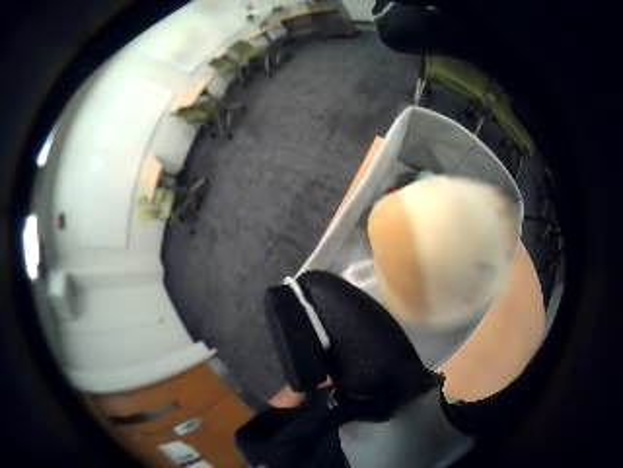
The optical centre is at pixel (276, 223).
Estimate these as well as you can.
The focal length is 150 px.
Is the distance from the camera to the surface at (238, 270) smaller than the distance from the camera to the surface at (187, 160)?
yes
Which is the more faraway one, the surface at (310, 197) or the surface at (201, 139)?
The surface at (201, 139) is further.
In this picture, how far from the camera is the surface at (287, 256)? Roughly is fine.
Somewhere near 1.3 m.
